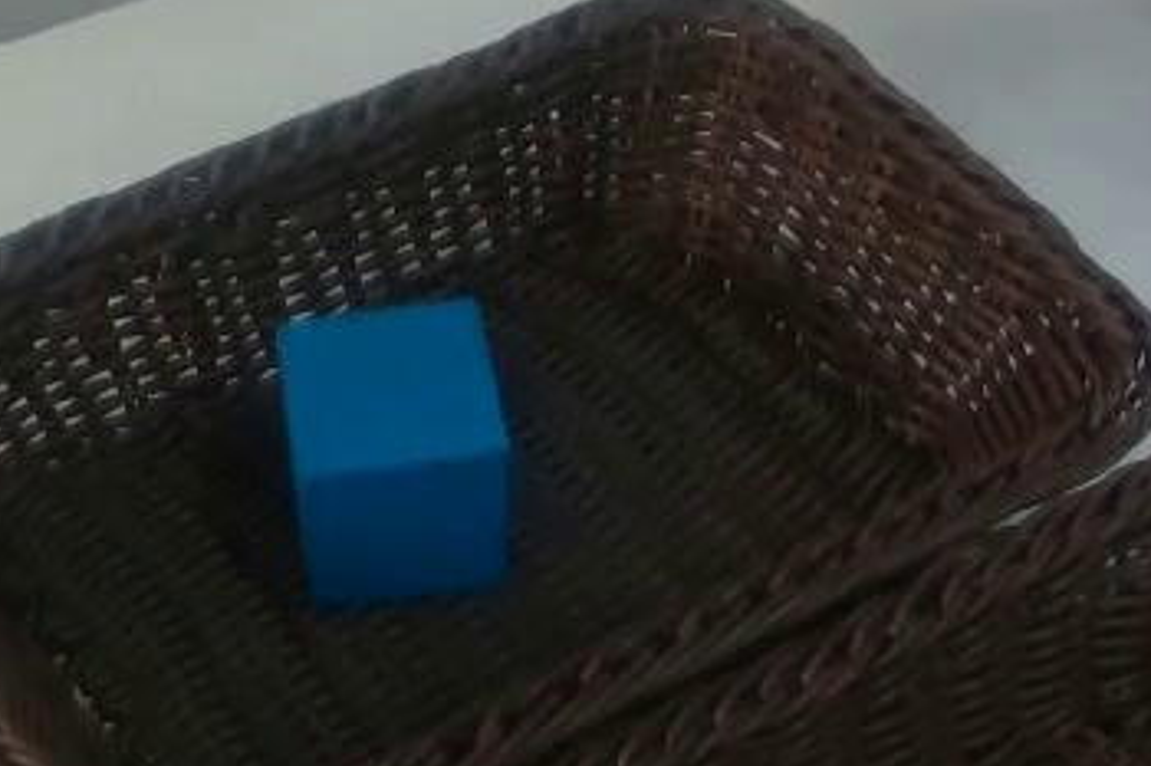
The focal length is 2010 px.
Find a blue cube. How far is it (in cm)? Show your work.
Location: (396, 455)
Edges: (380, 305), (419, 599)
Span in the image = sqrt((419 - 380)^2 + (599 - 305)^2) = 297 px
True span ≈ 7.1 cm
Distance from the camera = focal length * true span / span in the image = 2010 * 7.1 / 297 = 48.1 cm
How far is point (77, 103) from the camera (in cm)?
63.5
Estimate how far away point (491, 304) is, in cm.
56.0
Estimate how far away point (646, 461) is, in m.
0.526
